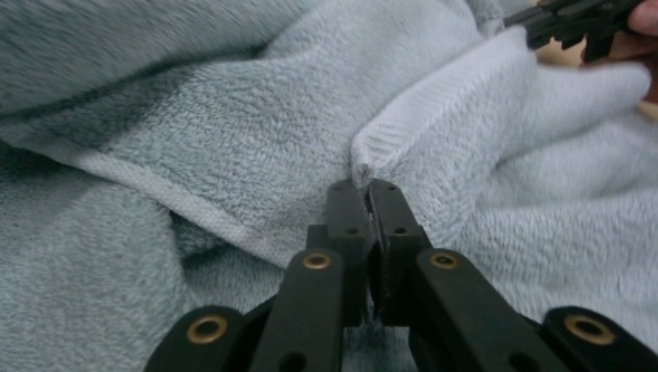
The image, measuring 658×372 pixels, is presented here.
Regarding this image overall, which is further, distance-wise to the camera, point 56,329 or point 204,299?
point 204,299

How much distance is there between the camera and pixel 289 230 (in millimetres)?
114

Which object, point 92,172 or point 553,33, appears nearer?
point 92,172

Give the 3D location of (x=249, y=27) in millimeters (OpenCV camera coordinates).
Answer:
(-31, -61, 128)

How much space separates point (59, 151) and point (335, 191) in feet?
0.27

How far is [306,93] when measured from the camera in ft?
0.42

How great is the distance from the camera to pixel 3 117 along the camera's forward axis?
0.09m

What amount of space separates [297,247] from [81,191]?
6.8 cm

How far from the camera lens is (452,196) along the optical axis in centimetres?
12.0

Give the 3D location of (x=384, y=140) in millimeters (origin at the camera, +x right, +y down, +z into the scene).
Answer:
(21, -18, 130)

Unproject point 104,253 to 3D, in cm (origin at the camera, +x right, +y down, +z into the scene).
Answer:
(-5.8, 1.7, 8.7)

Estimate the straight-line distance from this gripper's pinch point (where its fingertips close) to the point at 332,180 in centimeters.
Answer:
1.9

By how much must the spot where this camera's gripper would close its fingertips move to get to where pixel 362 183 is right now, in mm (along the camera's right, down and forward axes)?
(2, -8, 7)

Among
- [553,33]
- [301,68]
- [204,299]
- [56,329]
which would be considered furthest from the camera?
[553,33]

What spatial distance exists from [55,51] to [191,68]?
37 millimetres

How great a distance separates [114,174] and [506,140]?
15.7 centimetres

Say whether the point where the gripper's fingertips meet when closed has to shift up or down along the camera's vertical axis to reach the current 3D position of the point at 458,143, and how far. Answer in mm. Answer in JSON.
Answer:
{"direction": "up", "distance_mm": 24}

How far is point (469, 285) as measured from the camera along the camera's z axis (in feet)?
0.21

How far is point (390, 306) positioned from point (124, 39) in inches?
4.05

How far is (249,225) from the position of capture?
0.346 ft

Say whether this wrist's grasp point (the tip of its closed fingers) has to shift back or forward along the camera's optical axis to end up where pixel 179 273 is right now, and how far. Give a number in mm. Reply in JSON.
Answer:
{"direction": "back", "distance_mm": 22}

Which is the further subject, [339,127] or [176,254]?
[339,127]

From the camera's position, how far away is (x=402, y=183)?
120 mm

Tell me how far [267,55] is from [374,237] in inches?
3.94

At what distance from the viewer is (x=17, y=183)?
0.355 ft

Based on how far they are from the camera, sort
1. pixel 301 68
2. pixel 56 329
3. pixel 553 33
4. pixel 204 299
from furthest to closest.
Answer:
pixel 553 33, pixel 301 68, pixel 204 299, pixel 56 329

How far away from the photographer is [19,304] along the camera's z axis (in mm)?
81
